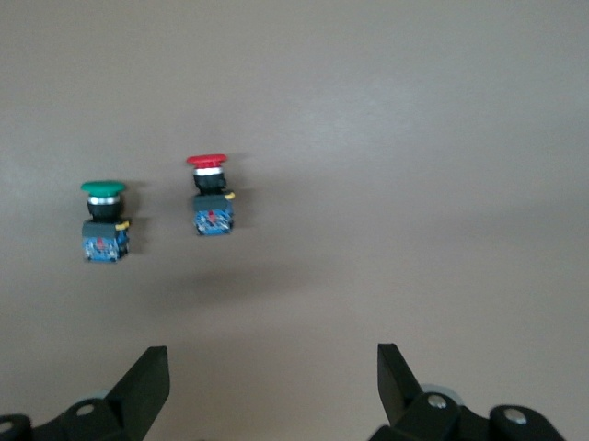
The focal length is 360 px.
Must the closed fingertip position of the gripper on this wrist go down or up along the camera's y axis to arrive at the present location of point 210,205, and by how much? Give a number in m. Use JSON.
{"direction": "up", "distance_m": 0.076}

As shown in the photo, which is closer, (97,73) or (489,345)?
(97,73)

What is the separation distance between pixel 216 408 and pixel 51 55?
42.0cm

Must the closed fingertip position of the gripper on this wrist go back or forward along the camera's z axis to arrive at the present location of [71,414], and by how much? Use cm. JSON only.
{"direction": "back", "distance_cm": 6.3}

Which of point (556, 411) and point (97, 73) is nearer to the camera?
point (97, 73)

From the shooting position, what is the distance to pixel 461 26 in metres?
0.350

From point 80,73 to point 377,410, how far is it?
1.620 ft

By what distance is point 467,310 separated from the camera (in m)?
0.405

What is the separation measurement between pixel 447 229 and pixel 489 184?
0.064 metres

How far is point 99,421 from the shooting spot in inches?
3.86

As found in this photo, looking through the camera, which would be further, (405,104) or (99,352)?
(99,352)

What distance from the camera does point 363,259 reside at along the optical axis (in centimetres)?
39.1

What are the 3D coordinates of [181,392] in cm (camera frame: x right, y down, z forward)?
(-13.5, 20.1, 41.6)

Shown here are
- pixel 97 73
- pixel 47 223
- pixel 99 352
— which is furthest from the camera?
pixel 99 352

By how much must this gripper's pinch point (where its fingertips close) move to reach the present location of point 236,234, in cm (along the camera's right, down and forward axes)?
(-5.4, -4.6, 22.1)

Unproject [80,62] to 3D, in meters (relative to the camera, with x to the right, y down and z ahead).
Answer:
(-0.214, -0.158, 0.349)

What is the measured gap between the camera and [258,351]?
1.340 feet

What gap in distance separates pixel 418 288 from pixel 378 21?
283 millimetres

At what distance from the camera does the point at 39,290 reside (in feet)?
1.281

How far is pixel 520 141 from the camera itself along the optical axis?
0.371 m

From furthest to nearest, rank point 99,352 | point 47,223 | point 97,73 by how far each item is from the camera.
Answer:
point 99,352 > point 47,223 > point 97,73

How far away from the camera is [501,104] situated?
0.364m

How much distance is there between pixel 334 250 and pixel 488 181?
18.0 cm

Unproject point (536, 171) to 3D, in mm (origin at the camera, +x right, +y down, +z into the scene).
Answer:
(256, -54, 378)

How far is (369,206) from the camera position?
38.1 cm

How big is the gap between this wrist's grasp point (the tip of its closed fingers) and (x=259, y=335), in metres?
0.253

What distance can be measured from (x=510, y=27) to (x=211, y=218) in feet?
1.159
